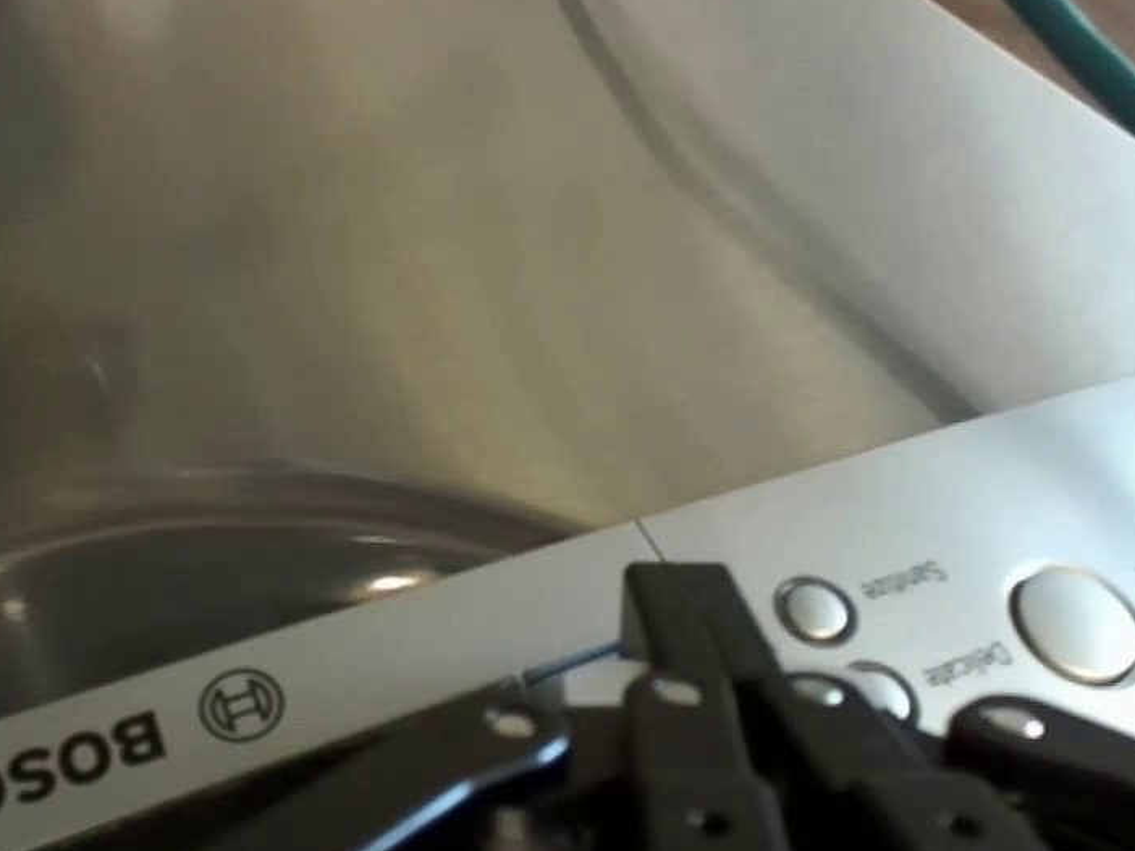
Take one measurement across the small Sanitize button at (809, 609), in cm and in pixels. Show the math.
Actual size ≈ 1.3 cm
Edge pixels: (774, 601), (856, 621)
Size in pixels = √((856 − 774)² + (621 − 601)²) = 84 px
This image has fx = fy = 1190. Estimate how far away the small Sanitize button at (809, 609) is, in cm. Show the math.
Distance from the camera = focal length × actual size / size in pixels = 1190 × 1.3 / 84 = 18.4 cm
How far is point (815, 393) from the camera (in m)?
0.242
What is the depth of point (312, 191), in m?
0.274
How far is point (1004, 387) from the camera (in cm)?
24.6
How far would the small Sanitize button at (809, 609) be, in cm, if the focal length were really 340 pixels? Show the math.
Distance from the camera = focal length × actual size / size in pixels = 340 × 1.3 / 84 = 5.3 cm
